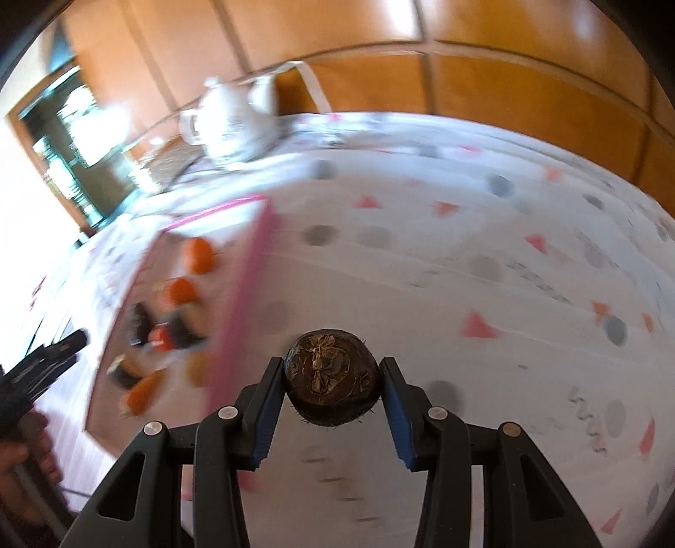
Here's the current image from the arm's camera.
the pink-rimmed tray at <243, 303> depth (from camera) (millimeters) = 206
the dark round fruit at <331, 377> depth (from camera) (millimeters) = 97
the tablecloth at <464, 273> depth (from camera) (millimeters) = 194
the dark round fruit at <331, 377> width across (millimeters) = 39
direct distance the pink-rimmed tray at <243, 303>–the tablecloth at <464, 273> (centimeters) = 18.5
